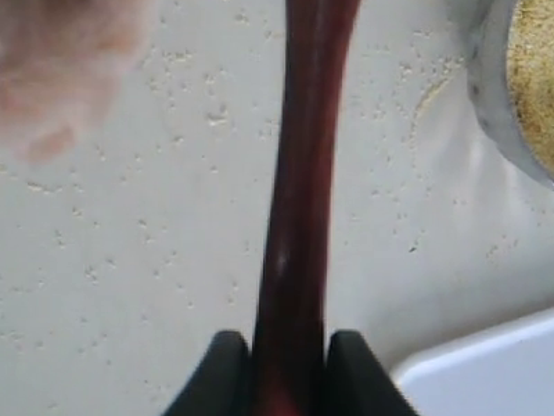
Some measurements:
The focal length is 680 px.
Input: How far from the camera would you say the paw at pixel [17, 22] is in mm? No need to be exact.
Output: In this image, the depth of the paw at pixel [17, 22] is roughly 117 mm.
Input: Could you estimate how far the surface at [194, 60] is from the camera in mm? No need to be exact.
Output: Relative to the camera, the surface at [194, 60] sits at a depth of 319 mm.
Input: The surface at [211, 305] — depth in mm? No need to be exact.
Output: Looking through the camera, the surface at [211, 305] is about 343 mm away.
Input: depth of the surface at [58, 189]
Answer in mm. No need to be exact.
Output: In camera coordinates, the surface at [58, 189] has a depth of 311 mm.
Input: I'd like to know the distance between the paw at pixel [17, 22] and the surface at [544, 304]. Answer in mm. No need to be exact.
Output: The paw at pixel [17, 22] and the surface at [544, 304] sit about 368 mm from each other.
Input: From the camera, how far is the surface at [518, 370] in mm? No need to be exact.
Output: The estimated depth of the surface at [518, 370] from the camera is 411 mm.
